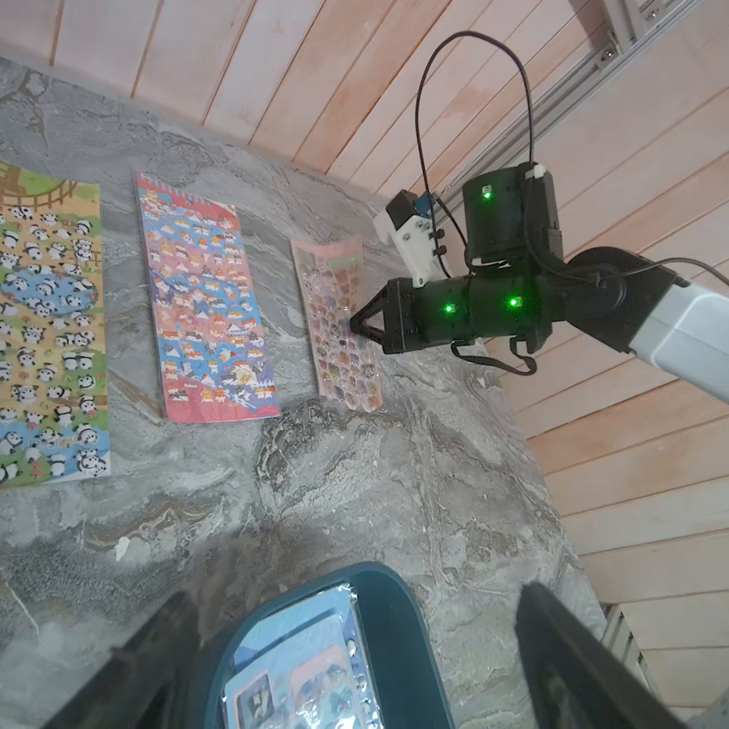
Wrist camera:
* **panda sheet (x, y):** (0, 315)
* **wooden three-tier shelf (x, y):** No wooden three-tier shelf in view.
